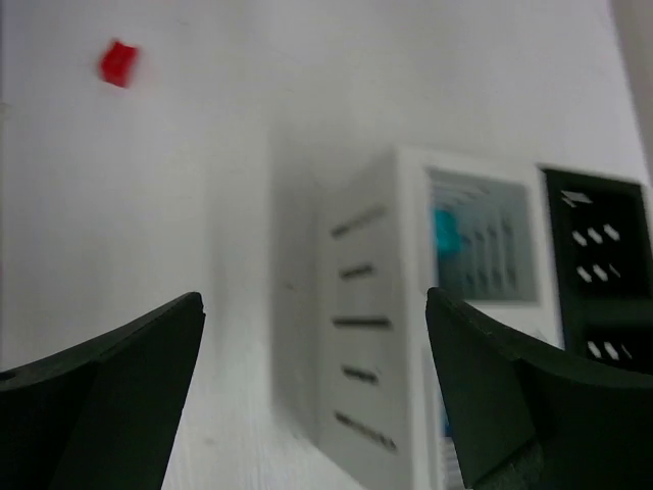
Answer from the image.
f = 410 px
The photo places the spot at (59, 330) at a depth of 24.9 centimeters.
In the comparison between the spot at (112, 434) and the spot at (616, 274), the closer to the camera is the spot at (112, 434).
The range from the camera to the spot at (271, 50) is 34.2 centimeters.
